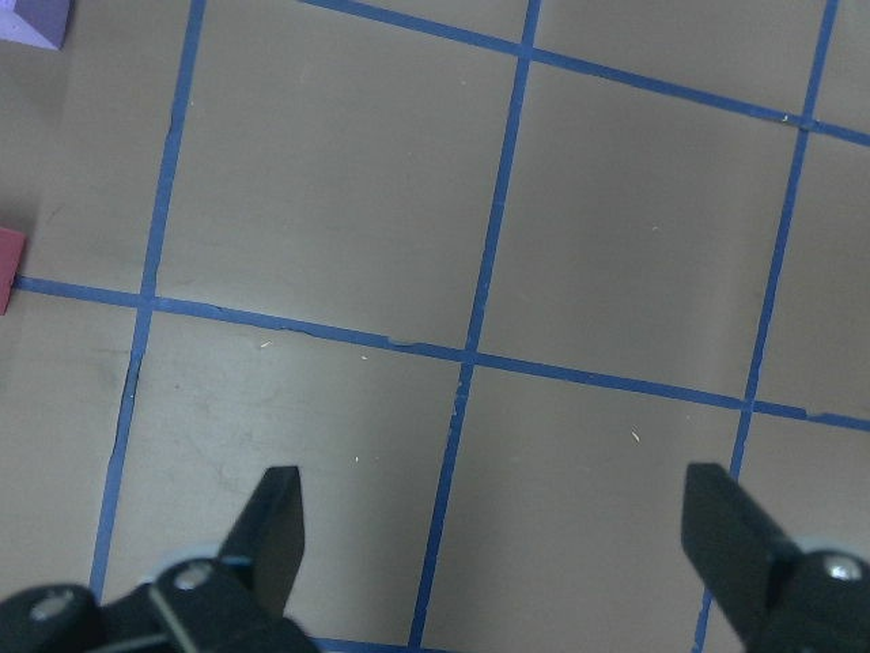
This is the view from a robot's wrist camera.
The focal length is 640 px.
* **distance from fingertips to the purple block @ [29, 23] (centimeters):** 43
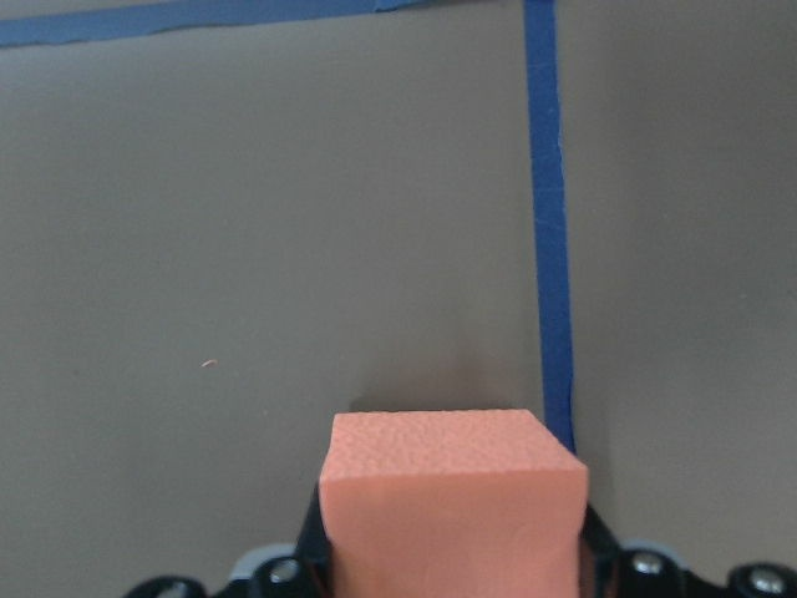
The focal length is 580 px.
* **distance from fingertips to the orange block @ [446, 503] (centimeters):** 4
